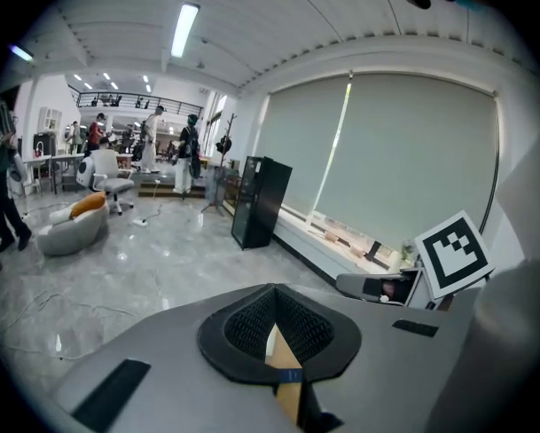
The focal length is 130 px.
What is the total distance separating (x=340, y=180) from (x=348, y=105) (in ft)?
3.119

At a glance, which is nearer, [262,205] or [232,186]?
[262,205]

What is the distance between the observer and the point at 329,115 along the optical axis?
1385mm

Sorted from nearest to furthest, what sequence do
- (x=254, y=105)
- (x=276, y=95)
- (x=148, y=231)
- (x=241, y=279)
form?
(x=241, y=279)
(x=148, y=231)
(x=276, y=95)
(x=254, y=105)

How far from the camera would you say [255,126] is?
94.99 inches

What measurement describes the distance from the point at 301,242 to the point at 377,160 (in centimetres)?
122.0

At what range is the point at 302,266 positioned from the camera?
149.8 cm

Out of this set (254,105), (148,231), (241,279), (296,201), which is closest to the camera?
(241,279)

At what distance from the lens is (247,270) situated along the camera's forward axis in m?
1.237

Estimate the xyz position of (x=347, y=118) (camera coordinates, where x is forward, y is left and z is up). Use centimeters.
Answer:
(122.3, -89.2, 114.4)

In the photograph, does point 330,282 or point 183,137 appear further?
point 183,137

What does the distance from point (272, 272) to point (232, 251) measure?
1.649 ft

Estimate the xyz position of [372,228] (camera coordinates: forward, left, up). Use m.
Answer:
(1.130, -1.016, -0.118)

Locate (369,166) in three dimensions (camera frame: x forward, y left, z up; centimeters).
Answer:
(112.4, -100.1, 50.9)

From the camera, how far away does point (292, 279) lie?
4.100ft

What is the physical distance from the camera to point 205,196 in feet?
9.234

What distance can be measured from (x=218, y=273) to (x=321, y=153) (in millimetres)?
1749

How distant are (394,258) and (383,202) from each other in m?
0.570

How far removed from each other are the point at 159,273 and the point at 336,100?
103.38 inches

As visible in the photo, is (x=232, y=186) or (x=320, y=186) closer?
(x=320, y=186)

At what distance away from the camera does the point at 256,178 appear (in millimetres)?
1299

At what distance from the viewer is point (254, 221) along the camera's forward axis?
4.689 ft

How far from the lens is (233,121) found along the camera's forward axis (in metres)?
2.947
